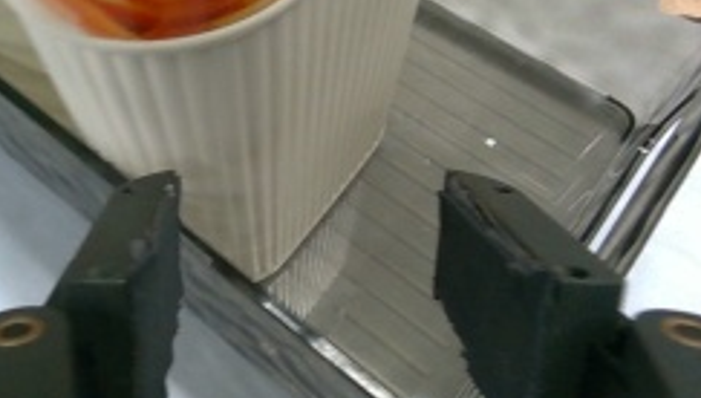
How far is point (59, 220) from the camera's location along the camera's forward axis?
0.195m

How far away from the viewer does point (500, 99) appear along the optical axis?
231 mm

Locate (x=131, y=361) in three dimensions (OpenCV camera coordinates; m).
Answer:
(-0.025, 0.019, 0.070)

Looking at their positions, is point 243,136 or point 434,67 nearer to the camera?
point 243,136

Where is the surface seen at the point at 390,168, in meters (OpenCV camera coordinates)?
(0.013, -0.010, 0.214)

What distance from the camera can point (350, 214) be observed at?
204mm

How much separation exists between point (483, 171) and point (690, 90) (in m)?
0.063

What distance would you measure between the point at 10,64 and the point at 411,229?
0.415 ft

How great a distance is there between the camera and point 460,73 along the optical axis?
0.234 m

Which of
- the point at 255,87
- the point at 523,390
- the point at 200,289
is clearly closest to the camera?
the point at 523,390

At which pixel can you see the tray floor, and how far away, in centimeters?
[494, 113], 22.8 centimeters

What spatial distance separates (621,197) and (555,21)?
72 mm

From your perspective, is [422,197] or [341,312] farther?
[422,197]

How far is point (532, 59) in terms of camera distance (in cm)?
23.9

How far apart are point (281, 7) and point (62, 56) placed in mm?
35

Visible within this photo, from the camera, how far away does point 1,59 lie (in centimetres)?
13.8

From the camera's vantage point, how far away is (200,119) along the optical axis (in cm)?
10.2

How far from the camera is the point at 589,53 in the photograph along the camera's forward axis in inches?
8.88
